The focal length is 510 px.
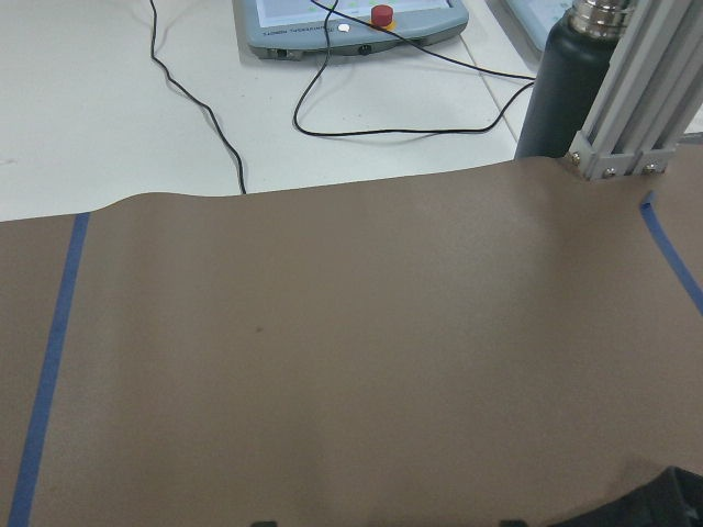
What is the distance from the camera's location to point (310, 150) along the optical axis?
572 millimetres

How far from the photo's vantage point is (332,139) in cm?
58.4

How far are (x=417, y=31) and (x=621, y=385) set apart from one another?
539 mm

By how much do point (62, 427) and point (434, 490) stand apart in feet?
0.66

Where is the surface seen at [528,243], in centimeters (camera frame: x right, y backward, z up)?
(12.2, -35.2, 1.6)

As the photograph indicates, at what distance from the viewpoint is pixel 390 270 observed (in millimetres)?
338

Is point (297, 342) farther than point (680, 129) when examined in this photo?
No

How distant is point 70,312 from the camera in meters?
0.32

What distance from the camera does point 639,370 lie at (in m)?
0.30

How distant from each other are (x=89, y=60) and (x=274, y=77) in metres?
0.25

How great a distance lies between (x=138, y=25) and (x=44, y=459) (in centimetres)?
66.4

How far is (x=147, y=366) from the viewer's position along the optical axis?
29.7cm

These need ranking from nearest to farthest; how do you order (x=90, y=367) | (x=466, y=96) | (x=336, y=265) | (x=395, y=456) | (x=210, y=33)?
(x=395, y=456)
(x=90, y=367)
(x=336, y=265)
(x=466, y=96)
(x=210, y=33)

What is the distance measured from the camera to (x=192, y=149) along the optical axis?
572 mm

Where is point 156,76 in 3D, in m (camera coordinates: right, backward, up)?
(-0.252, -0.658, 0.245)

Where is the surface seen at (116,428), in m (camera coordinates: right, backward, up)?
(-0.126, -0.275, -0.087)

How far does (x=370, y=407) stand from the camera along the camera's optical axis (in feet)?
0.93

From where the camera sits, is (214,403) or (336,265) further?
(336,265)

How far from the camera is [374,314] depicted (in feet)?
1.04

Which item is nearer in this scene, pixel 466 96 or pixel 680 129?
pixel 680 129

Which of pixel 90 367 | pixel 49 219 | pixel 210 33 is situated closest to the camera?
pixel 90 367

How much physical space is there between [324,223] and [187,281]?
10.1 centimetres

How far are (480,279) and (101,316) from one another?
0.791 feet
